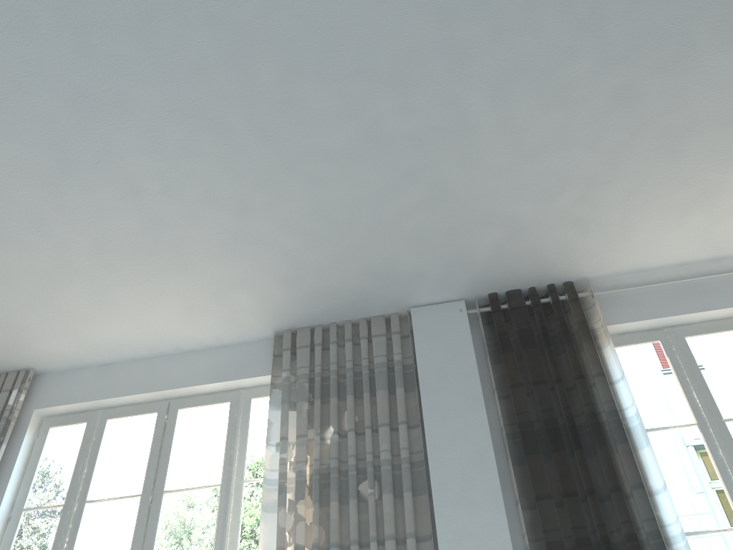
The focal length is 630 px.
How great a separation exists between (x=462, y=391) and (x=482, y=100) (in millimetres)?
1717

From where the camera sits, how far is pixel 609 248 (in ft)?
13.3

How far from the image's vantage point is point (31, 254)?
3864 mm

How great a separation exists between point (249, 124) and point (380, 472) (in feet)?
6.84

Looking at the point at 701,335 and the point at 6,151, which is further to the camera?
the point at 701,335

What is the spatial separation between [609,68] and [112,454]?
12.7 feet

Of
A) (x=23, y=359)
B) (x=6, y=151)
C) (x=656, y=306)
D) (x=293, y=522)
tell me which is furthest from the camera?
(x=23, y=359)

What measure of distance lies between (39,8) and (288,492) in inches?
110

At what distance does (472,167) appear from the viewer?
3.52 m

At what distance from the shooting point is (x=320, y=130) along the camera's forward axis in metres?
3.30

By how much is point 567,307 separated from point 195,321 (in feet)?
8.35

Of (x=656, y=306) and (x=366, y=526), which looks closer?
(x=366, y=526)

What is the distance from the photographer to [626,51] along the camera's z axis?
3042 millimetres

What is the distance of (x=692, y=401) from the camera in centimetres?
379

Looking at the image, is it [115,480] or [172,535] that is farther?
[115,480]

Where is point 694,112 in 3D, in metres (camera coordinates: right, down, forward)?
(1.71, -0.89, 3.31)

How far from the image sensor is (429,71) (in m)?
3.07

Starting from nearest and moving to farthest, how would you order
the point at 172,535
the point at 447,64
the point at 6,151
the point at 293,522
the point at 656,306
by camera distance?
the point at 447,64 < the point at 6,151 < the point at 293,522 < the point at 172,535 < the point at 656,306

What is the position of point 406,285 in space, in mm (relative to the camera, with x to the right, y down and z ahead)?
(264, 16, 4222)

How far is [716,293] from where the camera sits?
4134 millimetres

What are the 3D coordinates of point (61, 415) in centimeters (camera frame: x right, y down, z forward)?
(-223, 97, 464)

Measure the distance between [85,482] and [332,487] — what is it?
5.79 ft

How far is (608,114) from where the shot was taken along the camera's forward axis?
3299 millimetres
